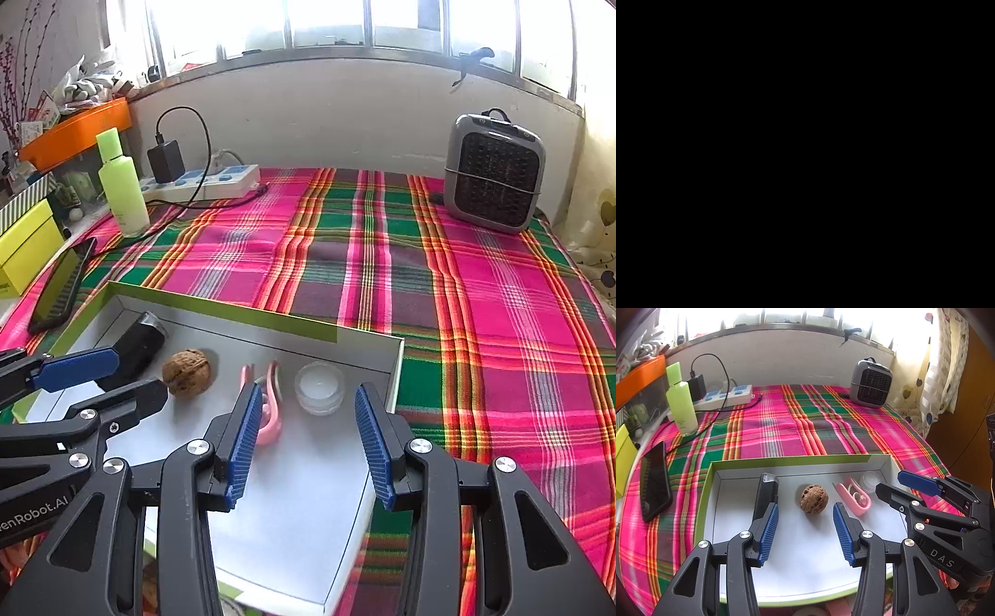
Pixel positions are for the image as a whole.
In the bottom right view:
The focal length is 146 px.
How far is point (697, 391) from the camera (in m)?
0.25
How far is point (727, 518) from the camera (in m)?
0.14
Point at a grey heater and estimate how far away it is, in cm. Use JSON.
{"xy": [871, 382], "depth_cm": 30.7}
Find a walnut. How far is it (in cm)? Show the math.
Position in the image: (813, 498)
Opposite edges: (810, 513), (817, 484)
Apparent size = √((817 − 810)² + (513 − 484)²) = 30 px
Physical size ≈ 3.1 cm
Distance = focal length × physical size / apparent size = 146 × 3.1 / 30 = 15.1 cm
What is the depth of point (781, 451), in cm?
21.5
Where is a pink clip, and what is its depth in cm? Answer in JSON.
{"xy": [855, 497], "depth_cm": 16.5}
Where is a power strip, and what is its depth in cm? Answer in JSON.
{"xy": [725, 397], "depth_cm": 28.1}
